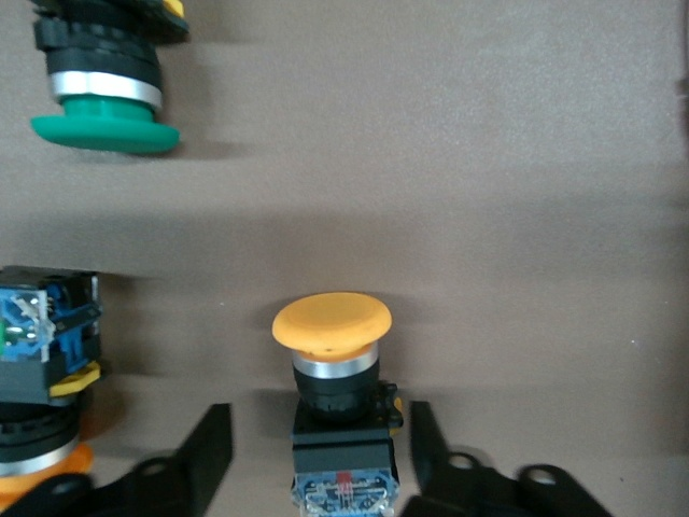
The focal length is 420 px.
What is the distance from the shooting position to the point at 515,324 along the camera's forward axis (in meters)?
0.156

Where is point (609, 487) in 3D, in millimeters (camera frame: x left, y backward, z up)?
(-108, -171, -93)

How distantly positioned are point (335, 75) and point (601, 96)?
0.295ft

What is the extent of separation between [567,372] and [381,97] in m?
0.124

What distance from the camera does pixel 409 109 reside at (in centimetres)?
14.1

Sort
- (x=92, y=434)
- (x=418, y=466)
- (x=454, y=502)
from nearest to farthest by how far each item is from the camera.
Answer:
(x=454, y=502), (x=418, y=466), (x=92, y=434)

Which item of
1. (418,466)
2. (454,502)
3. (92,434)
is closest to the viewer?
(454,502)

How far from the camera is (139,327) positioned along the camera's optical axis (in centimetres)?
15.9

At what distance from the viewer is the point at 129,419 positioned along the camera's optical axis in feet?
0.547

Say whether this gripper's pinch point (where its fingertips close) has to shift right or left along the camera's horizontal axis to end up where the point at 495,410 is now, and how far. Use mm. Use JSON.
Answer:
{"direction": "right", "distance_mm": 69}

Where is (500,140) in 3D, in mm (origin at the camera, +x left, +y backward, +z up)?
(-52, -143, 42)

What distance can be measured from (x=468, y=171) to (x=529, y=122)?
26 mm

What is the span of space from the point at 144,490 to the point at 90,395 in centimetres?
8.2

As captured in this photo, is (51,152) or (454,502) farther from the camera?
(51,152)

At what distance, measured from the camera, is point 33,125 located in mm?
113

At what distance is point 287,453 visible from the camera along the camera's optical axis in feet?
0.556

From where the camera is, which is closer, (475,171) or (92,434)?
(475,171)

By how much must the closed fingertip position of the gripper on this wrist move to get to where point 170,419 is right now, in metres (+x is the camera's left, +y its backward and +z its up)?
(0.061, -0.002, 0.000)

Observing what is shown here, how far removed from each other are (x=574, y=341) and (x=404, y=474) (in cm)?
8.6

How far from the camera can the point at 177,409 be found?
16.5 cm

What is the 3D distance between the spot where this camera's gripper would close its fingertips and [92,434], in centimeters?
9.4

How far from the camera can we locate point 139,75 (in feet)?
0.391

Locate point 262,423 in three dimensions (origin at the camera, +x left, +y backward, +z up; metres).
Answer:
(0.034, -0.166, -0.064)

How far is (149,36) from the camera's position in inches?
5.17

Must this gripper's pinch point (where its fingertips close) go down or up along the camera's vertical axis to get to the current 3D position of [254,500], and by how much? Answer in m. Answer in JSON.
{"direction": "down", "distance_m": 0.037}

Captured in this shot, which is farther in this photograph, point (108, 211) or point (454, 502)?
point (108, 211)

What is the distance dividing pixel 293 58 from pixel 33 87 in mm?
89
